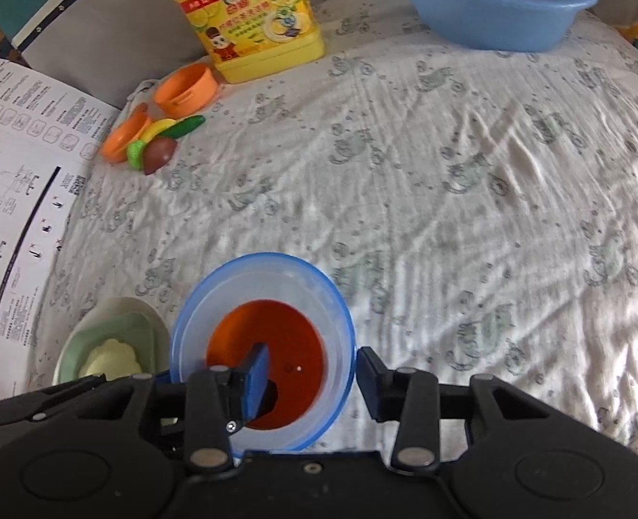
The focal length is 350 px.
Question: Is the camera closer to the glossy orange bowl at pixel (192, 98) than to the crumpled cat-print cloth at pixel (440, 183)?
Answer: No

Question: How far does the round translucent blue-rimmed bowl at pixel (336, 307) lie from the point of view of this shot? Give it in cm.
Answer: 14.9

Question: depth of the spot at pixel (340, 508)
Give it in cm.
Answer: 4.4

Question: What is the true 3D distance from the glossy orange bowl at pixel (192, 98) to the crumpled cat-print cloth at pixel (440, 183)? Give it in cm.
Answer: 34.0

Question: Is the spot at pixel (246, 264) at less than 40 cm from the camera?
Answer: Yes

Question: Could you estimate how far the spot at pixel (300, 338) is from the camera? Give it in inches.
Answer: 6.0

